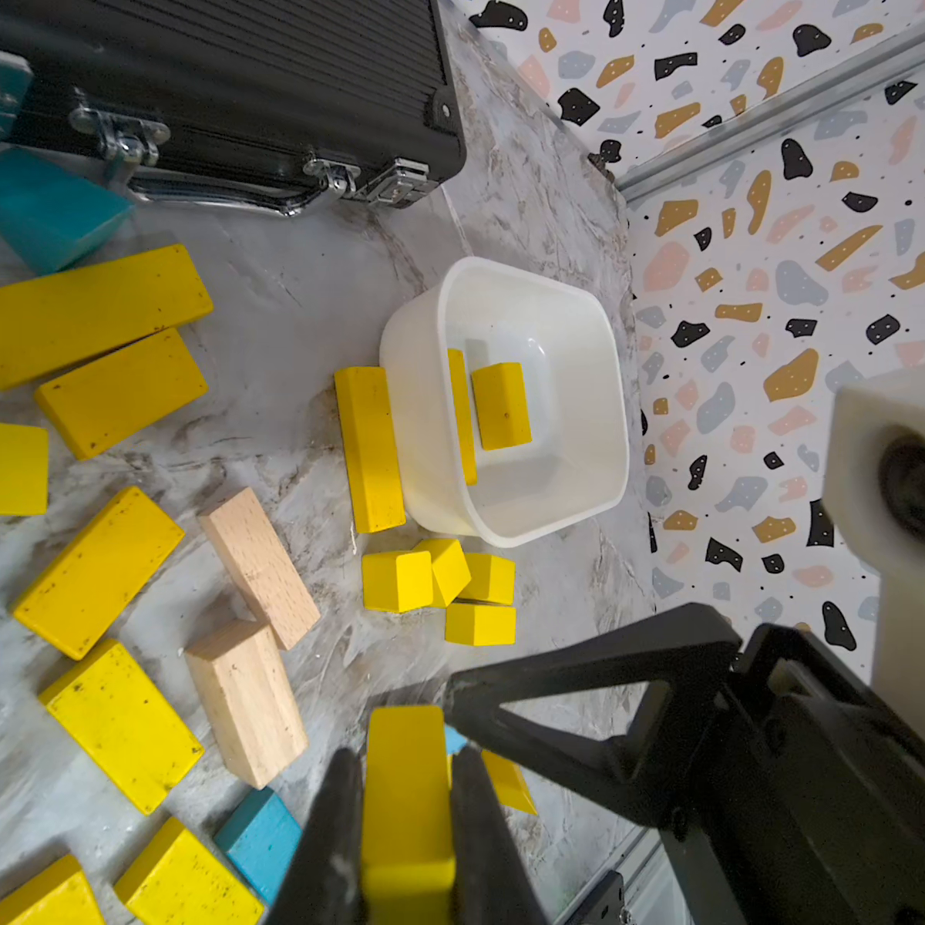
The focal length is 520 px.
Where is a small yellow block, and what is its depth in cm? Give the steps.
Pixel: (105, 701)
Edge pixels: (74, 666), (178, 781)
Size in the image = √((178 - 74)² + (781 - 666)²) = 155 px
True size ≈ 6.2 cm
Depth = focal length · true size / size in the image = 520 · 6.2 / 155 = 20.8 cm
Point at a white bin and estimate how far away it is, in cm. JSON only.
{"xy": [496, 313], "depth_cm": 40.6}
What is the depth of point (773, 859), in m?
0.121
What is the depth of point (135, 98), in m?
0.185
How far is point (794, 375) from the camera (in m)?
0.608
